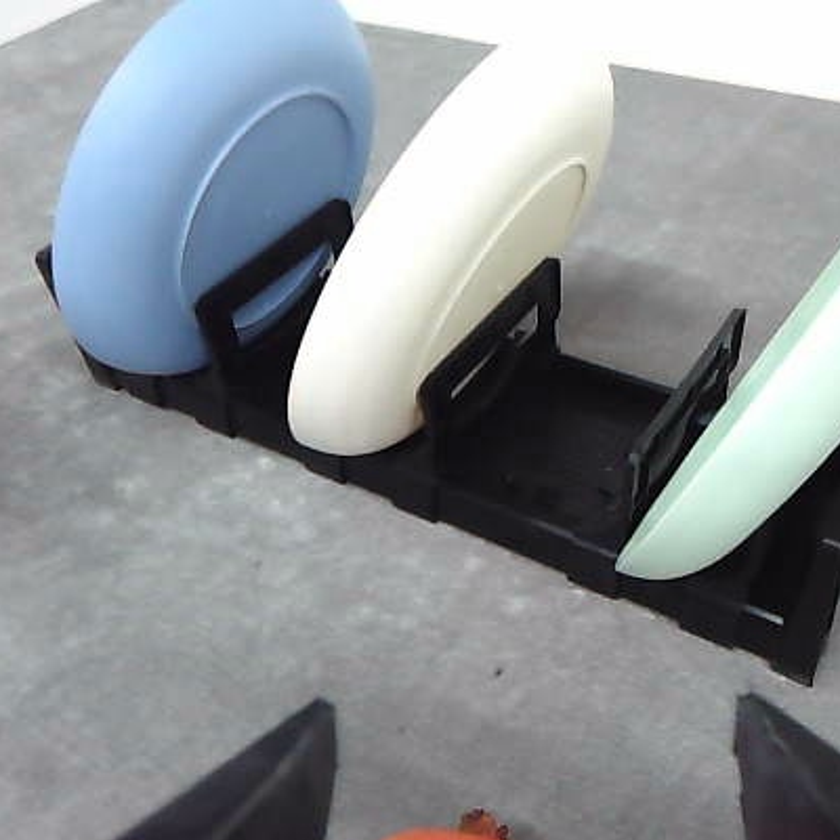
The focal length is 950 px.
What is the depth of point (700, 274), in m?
0.55
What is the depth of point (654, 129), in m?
0.68
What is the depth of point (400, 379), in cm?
36.3
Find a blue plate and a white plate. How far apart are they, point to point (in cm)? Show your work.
Blue plate: pixel (232, 124), depth ≈ 38.1 cm
White plate: pixel (488, 190), depth ≈ 32.4 cm
Gap across the image ≈ 11.4 cm
Depth gap = 38.1 - 32.4 = 5.7 cm
Straight-line distance = sqrt(gap across the image^2 + depth gap^2) = sqrt(11.4^2 + 5.7^2) = 12.7 cm
